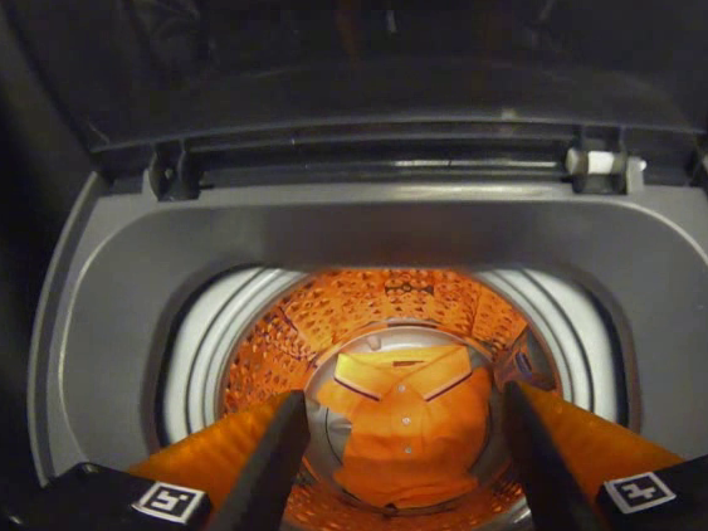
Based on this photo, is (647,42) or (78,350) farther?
(78,350)

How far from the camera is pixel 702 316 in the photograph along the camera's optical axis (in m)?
0.131

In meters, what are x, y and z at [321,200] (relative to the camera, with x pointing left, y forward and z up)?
(0.015, 0.182, 0.033)

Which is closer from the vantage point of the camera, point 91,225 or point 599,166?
point 599,166

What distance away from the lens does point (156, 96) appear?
167 millimetres

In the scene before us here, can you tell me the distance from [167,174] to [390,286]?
0.140 m

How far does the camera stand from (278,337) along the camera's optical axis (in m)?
0.234

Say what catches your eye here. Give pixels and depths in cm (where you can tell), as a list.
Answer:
- drum (341, 310): 23.4 cm
- orange shirt (410, 435)
- top-loading washing machine (115, 324): 19.9 cm

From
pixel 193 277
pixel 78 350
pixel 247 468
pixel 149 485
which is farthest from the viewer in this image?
pixel 193 277

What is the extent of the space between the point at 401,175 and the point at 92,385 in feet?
0.656

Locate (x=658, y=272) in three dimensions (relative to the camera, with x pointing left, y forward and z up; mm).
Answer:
(-142, 156, -6)

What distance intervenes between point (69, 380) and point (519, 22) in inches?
10.61

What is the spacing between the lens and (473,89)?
0.148 m

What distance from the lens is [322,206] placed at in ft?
0.603

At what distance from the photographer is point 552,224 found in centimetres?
17.4

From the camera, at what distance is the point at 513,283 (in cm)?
21.5

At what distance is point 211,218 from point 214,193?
15mm

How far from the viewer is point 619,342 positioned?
0.611 feet
